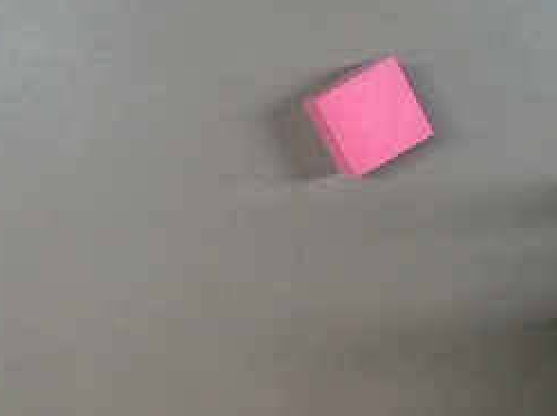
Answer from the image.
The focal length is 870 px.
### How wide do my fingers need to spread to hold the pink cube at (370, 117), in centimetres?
6.4

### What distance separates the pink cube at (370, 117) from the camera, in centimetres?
57.5

